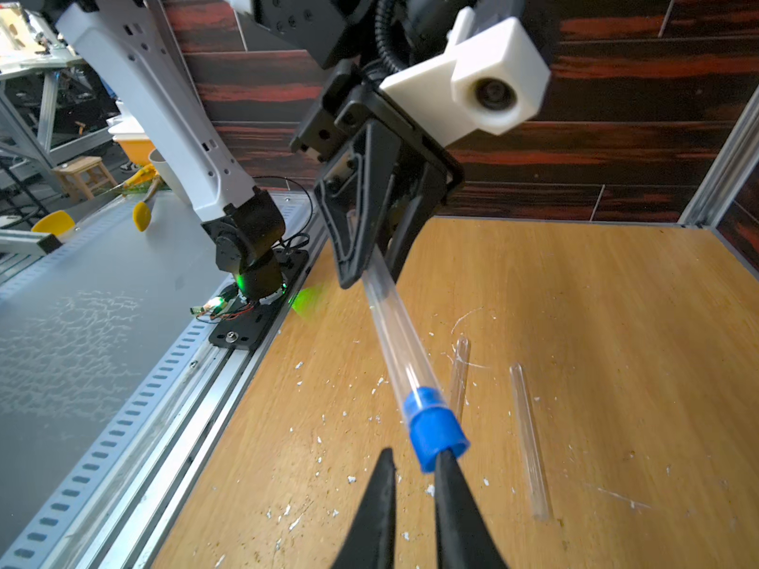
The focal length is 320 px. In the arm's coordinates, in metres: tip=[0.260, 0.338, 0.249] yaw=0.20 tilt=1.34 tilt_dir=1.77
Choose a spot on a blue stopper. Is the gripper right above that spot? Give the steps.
Blue stopper: pixel (437, 433)
Spot straight below the gripper: (408, 463)
Offset right in the picture ≈ 0.008 m
Offset up in the picture ≈ 0.005 m
Picture right, in the arm's axes = (cos(yaw), sin(yaw)) = (cos(0.20), sin(0.20)) = (0.980, 0.199)
Picture up, in the arm's axes = (-sin(yaw), cos(yaw)) = (-0.199, 0.980)
Move = offset right · picture right + offset up · picture up = 0.008 · (0.980, 0.199) + 0.005 · (-0.199, 0.980) = (0.007, 0.006) m
Target = tip + move = (0.260, 0.338) + (0.007, 0.006) = (0.267, 0.344) m
Distance to move = √(0.007² + 0.006²) = 0.009 m
Lined up (within 0.02 m)? 0.009 < 0.02, so yes
